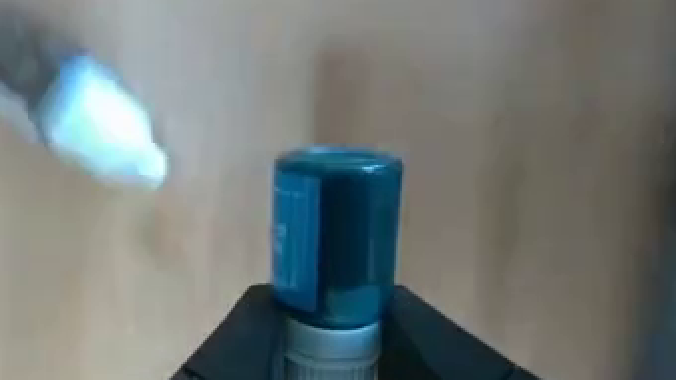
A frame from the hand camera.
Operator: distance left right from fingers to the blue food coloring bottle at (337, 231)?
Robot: Close to 3 millimeters left.
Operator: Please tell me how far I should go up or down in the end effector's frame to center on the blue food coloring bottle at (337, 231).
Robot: Moving 24 millimeters up aligns it.
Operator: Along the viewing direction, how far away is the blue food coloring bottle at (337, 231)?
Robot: About 84 millimeters.
